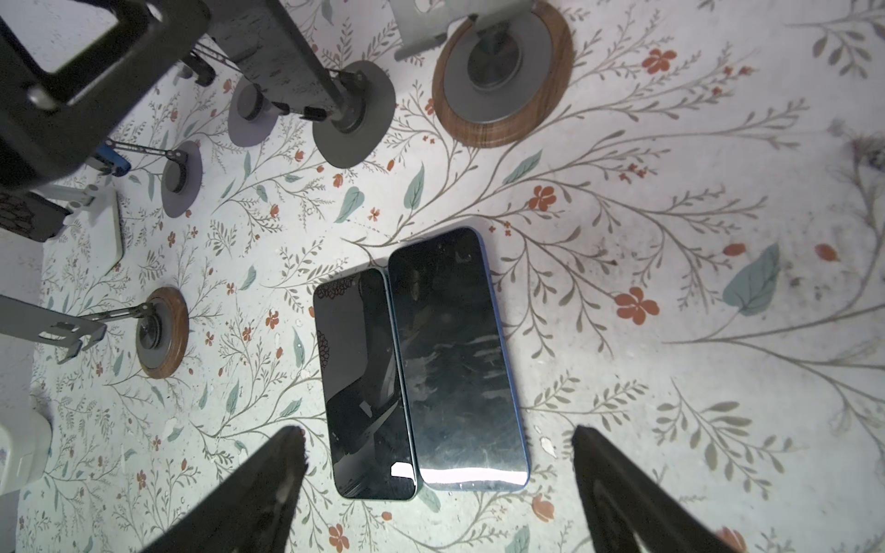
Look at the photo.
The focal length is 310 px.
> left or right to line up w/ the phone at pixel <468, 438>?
Right, as far as I can tell.
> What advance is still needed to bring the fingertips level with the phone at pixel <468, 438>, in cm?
Estimated 6.4 centimetres.
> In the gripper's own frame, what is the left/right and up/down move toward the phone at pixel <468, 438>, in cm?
It's 1.7 centimetres right and 8.2 centimetres down.
